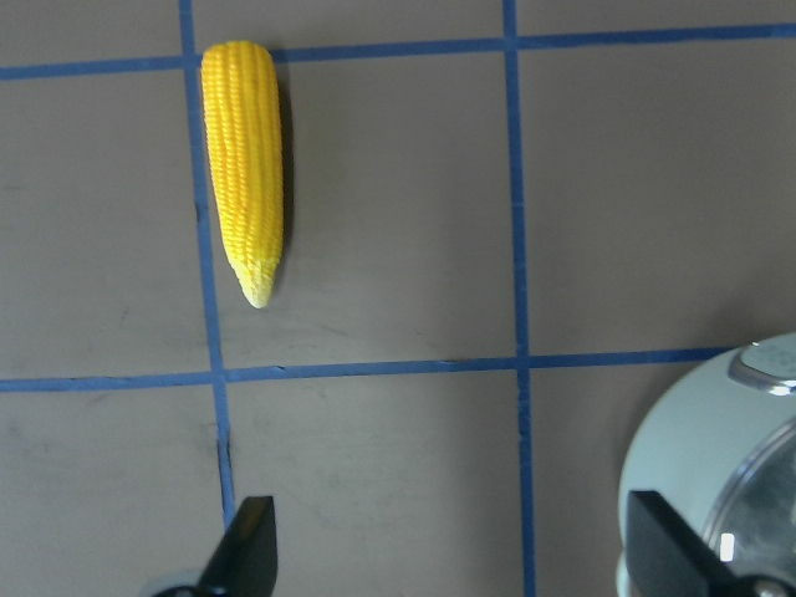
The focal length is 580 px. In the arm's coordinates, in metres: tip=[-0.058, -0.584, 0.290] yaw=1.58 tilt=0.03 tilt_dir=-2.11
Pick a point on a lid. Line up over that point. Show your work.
Lid: at (755, 535)
Spot straight below the gripper: (427, 341)
Error right in the image ~ 0.230 m
Error up in the image ~ -0.133 m
Image right, in the arm's axes = (cos(yaw), sin(yaw)) = (cos(1.58), sin(1.58)) = (-0.009, 1.000)
Image up, in the arm's axes = (-sin(yaw), cos(yaw)) = (-1.000, -0.009)
Move = error right * image right + error up * image up = 0.230 * (-0.009, 1.000) + (-0.133) * (-1.000, -0.009) = (0.131, 0.231) m
Target = tip + move = (-0.058, -0.584) + (0.131, 0.231) = (0.073, -0.353) m
Length of the move = sqrt(0.131**2 + 0.231**2) = 0.266 m
Lined up to begin with (within 0.02 m)? 0.266 >= 0.02, so no
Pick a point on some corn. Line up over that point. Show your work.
Corn: at (239, 75)
Spot straight below the gripper: (427, 341)
Error right in the image ~ -0.126 m
Error up in the image ~ 0.191 m
Image right, in the arm's axes = (cos(yaw), sin(yaw)) = (cos(1.58), sin(1.58)) = (-0.009, 1.000)
Image up, in the arm's axes = (-sin(yaw), cos(yaw)) = (-1.000, -0.009)
Move = error right * image right + error up * image up = -0.126 * (-0.009, 1.000) + 0.191 * (-1.000, -0.009) = (-0.190, -0.128) m
Target = tip + move = (-0.058, -0.584) + (-0.190, -0.128) = (-0.248, -0.712) m
Length of the move = sqrt((-0.190)**2 + (-0.128)**2) = 0.229 m
Lined up to begin with (within 0.02 m)? 0.229 >= 0.02, so no
